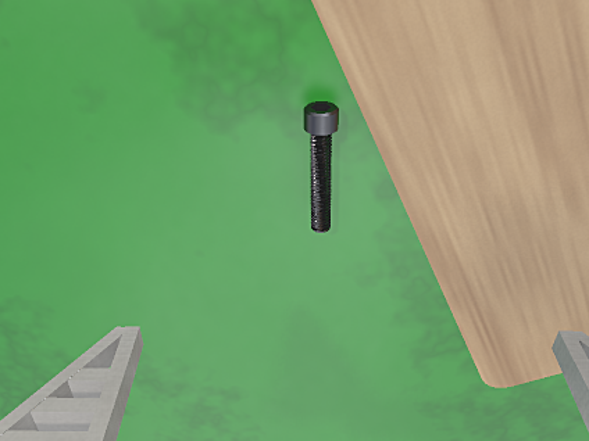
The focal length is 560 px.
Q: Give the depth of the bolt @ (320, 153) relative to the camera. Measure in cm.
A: 15.2 cm
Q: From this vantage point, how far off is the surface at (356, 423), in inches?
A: 9.1 in
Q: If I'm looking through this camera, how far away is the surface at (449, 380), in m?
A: 0.215 m
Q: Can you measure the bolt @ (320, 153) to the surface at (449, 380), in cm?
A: 11.4 cm
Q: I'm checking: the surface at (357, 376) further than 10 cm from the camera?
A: yes
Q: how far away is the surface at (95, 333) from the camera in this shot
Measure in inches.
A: 8.1 in
